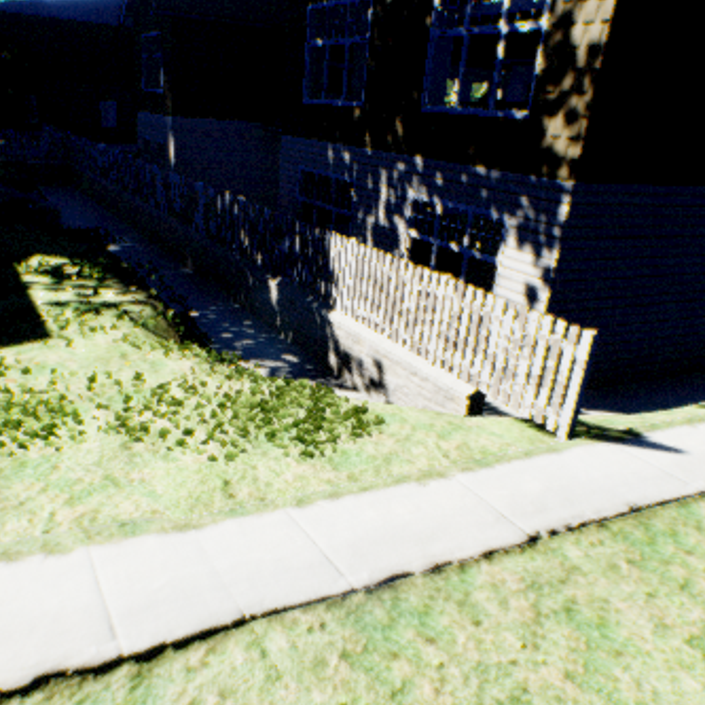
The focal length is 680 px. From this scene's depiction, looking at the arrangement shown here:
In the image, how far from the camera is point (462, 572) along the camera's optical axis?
5.09m

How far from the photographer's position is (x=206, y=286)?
55.9 feet

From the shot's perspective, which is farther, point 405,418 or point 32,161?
point 32,161

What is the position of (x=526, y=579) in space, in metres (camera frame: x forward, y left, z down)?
(5.10, -1.32, 1.75)

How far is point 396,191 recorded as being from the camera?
14456 millimetres

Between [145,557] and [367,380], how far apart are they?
21.7ft

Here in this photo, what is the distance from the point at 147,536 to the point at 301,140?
14383 mm

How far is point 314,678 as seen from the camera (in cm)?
391

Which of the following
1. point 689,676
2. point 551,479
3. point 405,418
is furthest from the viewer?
point 405,418

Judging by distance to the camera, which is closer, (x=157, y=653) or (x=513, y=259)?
(x=157, y=653)

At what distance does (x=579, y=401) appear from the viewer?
7657mm

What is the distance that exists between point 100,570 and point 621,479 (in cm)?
504

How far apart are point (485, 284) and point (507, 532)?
14974 millimetres

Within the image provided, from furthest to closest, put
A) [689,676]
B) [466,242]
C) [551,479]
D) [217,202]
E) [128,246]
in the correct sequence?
[128,246]
[217,202]
[466,242]
[551,479]
[689,676]

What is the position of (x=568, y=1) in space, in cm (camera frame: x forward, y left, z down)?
(1054, -303, -491)

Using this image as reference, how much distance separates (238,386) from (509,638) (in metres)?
5.16

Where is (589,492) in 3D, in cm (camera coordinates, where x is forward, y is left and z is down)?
(655, -227, 137)

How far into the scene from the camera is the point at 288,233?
13363 millimetres

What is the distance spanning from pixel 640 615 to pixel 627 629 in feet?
0.77

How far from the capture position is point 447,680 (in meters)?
4.01

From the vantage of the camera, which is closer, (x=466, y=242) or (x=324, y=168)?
(x=466, y=242)

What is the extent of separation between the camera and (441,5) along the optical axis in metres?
13.1

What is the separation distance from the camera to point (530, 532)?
575cm
